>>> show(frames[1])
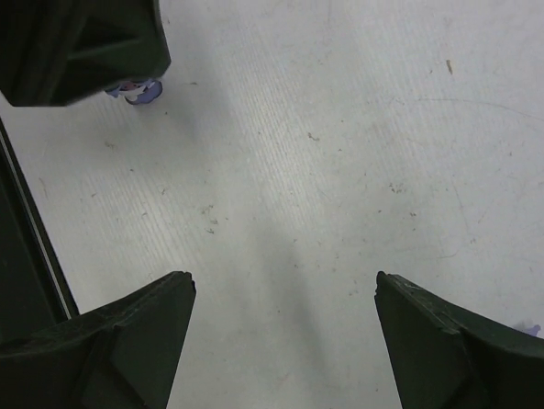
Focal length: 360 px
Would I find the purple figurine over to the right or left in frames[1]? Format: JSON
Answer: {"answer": "left"}
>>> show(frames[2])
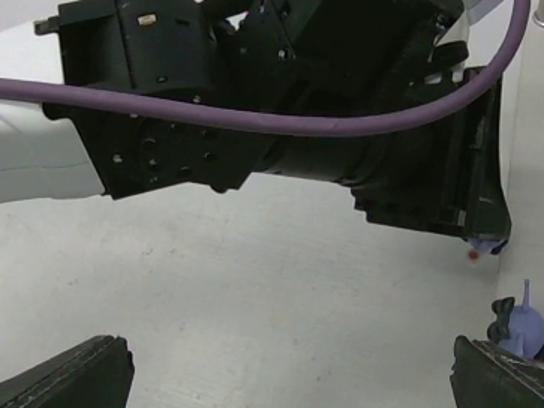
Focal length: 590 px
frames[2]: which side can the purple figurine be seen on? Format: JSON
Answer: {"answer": "right"}
